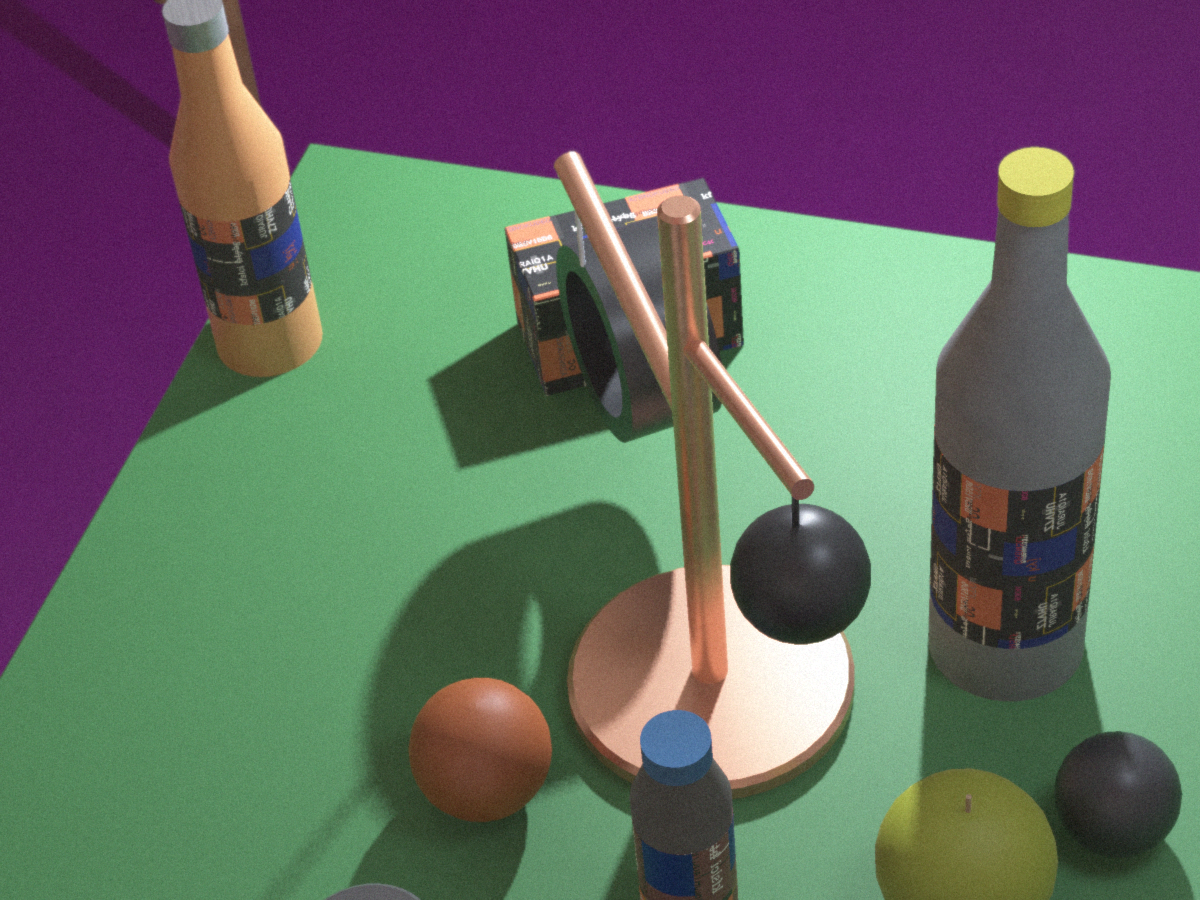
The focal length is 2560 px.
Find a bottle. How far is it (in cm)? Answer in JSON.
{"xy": [682, 813], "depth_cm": 107.7}
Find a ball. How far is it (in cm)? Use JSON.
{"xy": [1118, 794], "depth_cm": 112.9}
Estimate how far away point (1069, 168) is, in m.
1.041
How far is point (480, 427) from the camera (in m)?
1.386
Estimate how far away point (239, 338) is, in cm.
140.6
